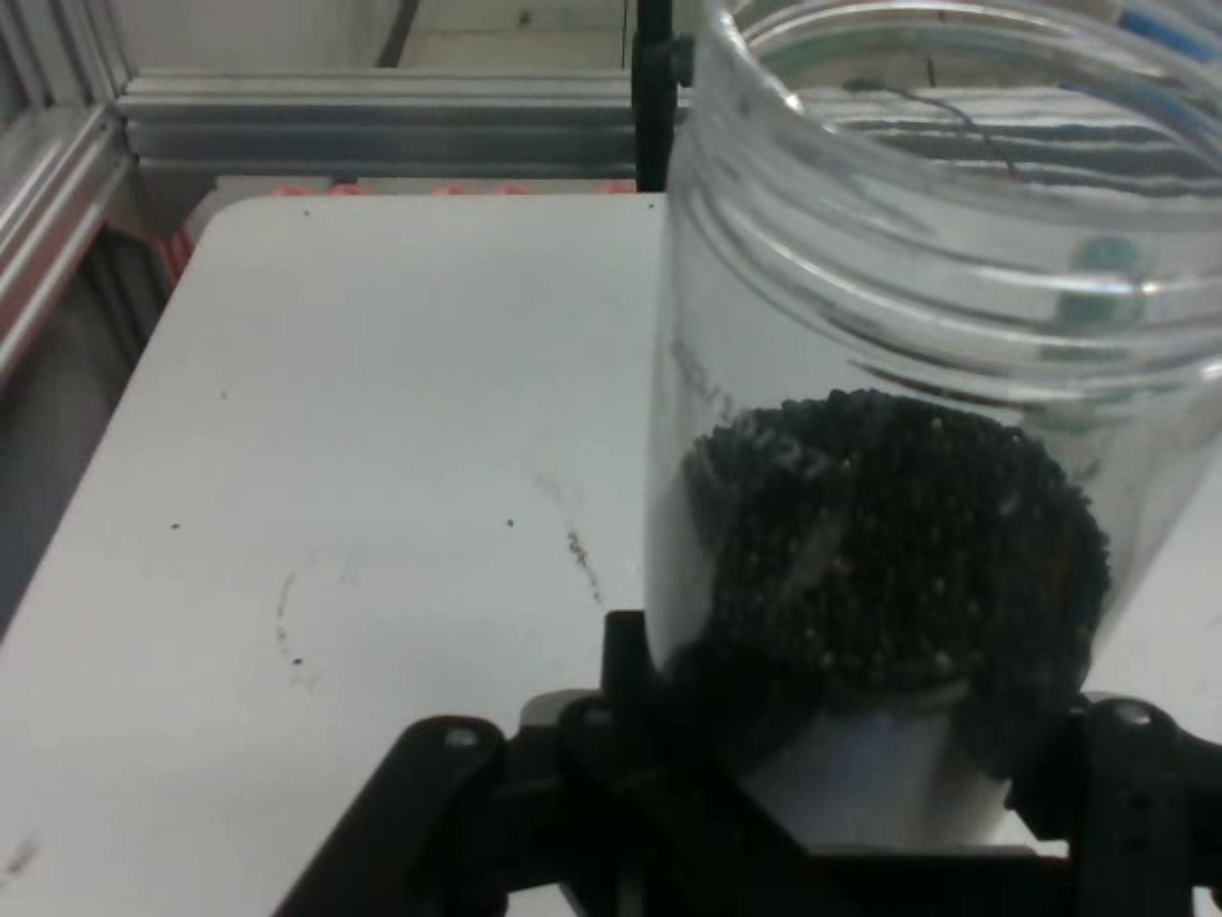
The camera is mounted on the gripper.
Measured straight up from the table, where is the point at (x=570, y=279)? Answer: Around 0.0 cm
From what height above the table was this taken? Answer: Around 34.8 cm
